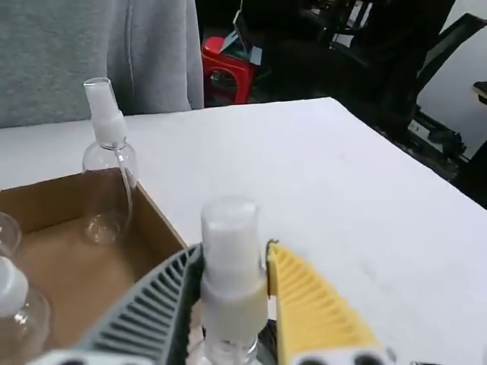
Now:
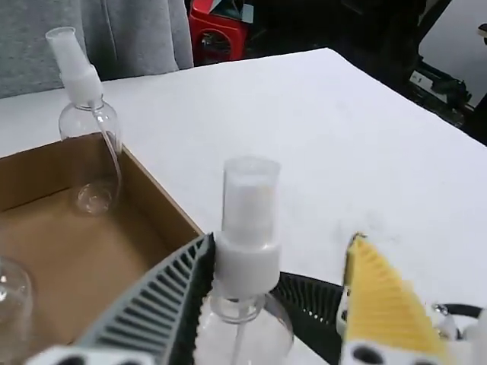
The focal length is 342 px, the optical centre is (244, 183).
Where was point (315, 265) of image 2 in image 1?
hidden
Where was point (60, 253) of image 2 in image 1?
[68, 279]
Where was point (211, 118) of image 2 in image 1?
[218, 156]
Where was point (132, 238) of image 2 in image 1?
[137, 269]
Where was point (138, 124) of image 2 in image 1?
[149, 157]
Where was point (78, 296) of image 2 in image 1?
[82, 323]
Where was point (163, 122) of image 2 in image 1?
[172, 157]
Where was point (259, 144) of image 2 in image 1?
[262, 184]
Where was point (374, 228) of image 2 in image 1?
[366, 275]
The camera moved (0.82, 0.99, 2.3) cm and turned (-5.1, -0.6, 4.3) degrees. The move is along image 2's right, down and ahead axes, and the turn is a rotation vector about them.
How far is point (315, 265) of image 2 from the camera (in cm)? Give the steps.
Same point in image 1: hidden, so can't triangulate
Estimated depth ≈ 33.3 cm
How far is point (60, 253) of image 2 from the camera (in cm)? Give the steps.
Same point in image 1: (68, 279)
Lens distortion: small
Corrected for the turn = (68, 279) rotated by (5.1, 0.6, -4.3) degrees = (83, 259)
Shift in x = 83 - 60 = 23 px
Pixels from centre = 83 - 244 = -161 px
Depth = (focal length * move right - pixels from centre * move ahead) / shift = (342 * 0.82 - (-161) * 2.3) / 23 = (280.44 - (-370.3)) / 23 = 650.74 / 23 = 28.3 cm
